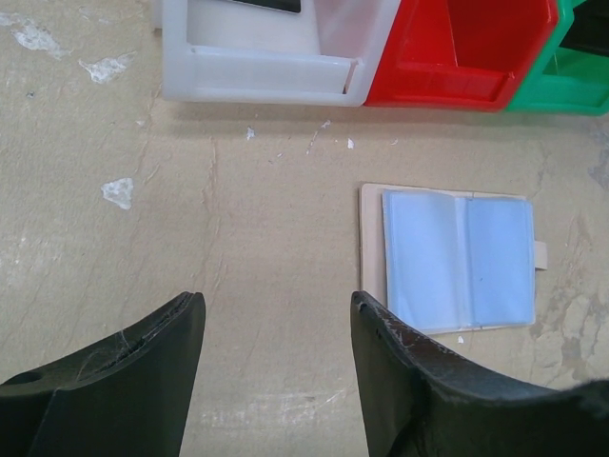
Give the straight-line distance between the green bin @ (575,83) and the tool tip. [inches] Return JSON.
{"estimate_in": 11.9}

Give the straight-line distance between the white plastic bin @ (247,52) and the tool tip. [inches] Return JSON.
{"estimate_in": 5.2}

